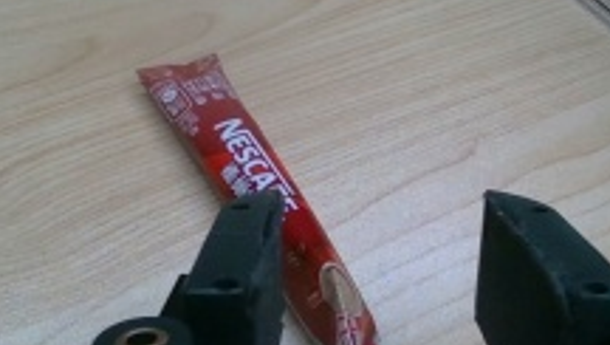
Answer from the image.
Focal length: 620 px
Out of the spot at [238, 326] and the spot at [379, 86], closest to the camera is the spot at [238, 326].
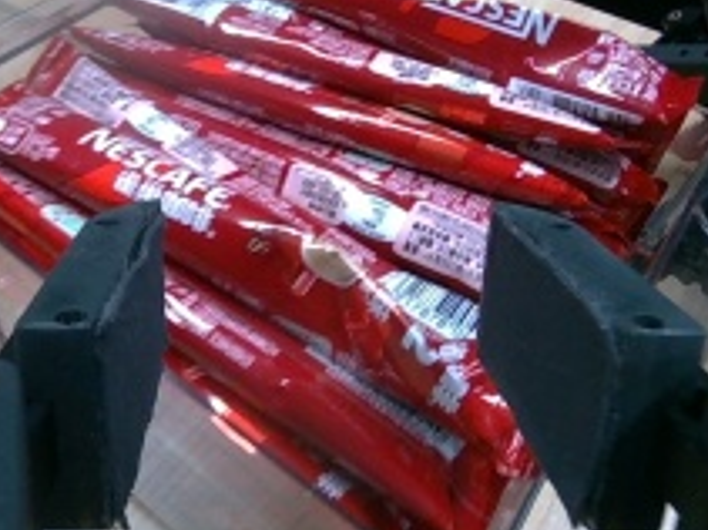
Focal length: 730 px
Out of the spot at [350, 149] and the spot at [68, 387], closest to the camera is the spot at [68, 387].
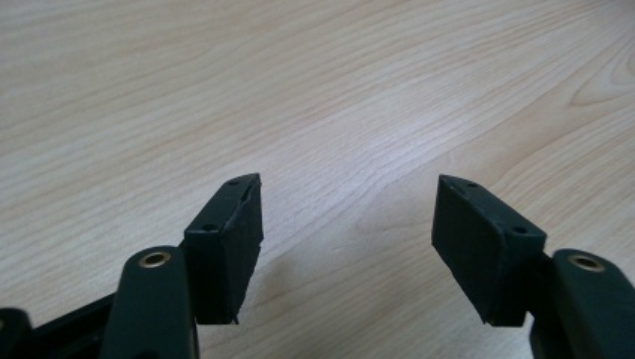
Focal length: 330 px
Out of the spot at [485, 268] and the spot at [340, 114], closest to the camera is the spot at [485, 268].
